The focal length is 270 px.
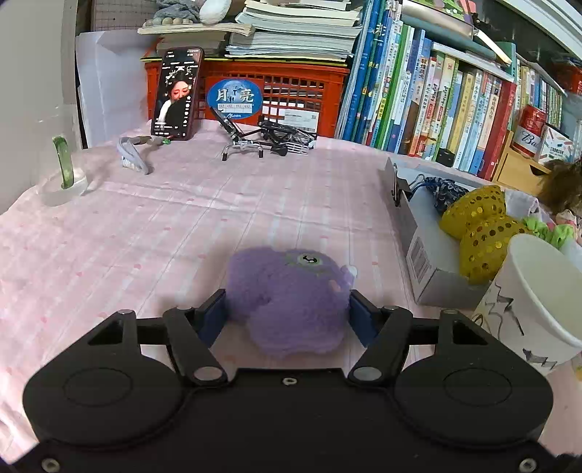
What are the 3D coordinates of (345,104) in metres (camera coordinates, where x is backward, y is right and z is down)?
(-0.445, 0.099, -0.224)

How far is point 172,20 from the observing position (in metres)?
0.35

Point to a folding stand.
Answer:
(266, 138)

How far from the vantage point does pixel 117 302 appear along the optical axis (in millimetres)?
149

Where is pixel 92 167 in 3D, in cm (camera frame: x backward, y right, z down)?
(-29.5, -27.0, -8.4)

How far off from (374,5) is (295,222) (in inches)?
16.19

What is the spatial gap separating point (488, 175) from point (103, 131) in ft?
2.50

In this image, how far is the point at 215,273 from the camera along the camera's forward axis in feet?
0.61

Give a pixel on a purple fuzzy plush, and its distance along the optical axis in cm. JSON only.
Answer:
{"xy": [291, 298], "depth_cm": 12.7}

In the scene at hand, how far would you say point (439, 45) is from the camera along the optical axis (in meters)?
0.36

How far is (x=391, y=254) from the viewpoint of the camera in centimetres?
22.3

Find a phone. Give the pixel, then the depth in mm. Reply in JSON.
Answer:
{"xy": [177, 93], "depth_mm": 384}

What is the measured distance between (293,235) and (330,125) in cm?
29.7

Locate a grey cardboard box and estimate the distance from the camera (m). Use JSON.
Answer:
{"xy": [426, 269], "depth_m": 0.174}

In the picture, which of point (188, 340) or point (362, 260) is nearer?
point (188, 340)

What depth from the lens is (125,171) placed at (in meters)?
0.29

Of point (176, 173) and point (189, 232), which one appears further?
point (176, 173)

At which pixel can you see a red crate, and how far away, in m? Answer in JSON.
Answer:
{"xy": [276, 95], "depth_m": 0.432}

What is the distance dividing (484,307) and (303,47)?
16.90 inches

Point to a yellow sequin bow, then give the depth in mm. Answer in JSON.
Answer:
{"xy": [477, 226], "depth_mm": 208}

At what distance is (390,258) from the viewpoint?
219mm

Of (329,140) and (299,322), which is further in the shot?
(329,140)

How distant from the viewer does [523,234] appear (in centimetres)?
10.7
